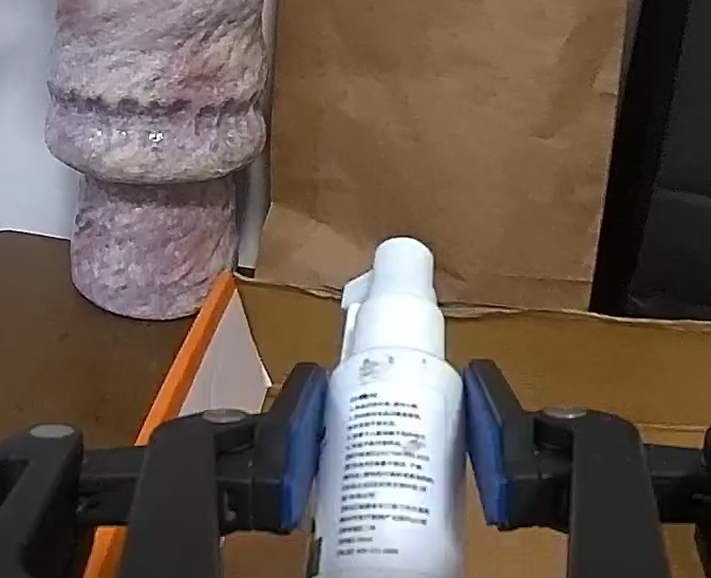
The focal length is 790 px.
The depth of point (176, 4) is 37.8 centimetres.
The depth of point (341, 100) is 45.5 centimetres.
The depth of point (54, 122) is 42.3 centimetres.
The depth of point (450, 68) is 42.9 centimetres.
